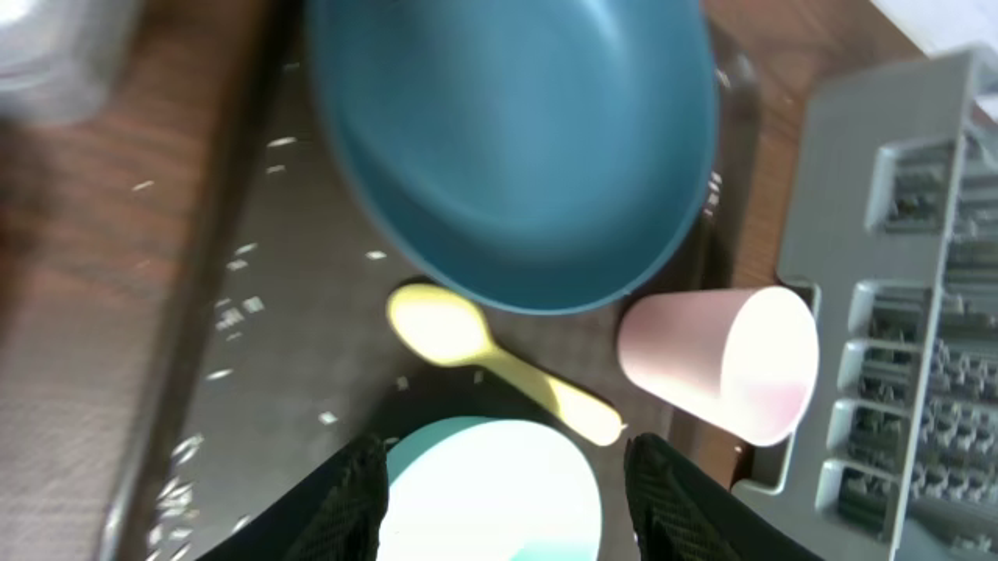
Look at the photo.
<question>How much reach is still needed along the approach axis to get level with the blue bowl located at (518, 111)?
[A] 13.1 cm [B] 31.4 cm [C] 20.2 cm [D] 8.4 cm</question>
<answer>[C] 20.2 cm</answer>
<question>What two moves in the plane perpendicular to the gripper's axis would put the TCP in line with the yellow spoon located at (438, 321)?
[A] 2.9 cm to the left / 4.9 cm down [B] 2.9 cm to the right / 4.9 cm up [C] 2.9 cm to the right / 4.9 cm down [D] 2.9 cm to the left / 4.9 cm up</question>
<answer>[A] 2.9 cm to the left / 4.9 cm down</answer>
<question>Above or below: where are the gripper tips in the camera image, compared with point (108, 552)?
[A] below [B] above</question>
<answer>[B] above</answer>
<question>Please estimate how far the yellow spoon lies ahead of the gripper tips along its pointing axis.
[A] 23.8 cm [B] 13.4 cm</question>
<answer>[B] 13.4 cm</answer>
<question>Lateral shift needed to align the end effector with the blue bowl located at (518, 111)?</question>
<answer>0.8 cm to the right</answer>
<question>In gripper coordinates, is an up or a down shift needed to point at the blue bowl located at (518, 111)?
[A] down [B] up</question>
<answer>[B] up</answer>
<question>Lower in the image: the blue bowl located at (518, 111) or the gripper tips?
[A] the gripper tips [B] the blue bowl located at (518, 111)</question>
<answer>[A] the gripper tips</answer>
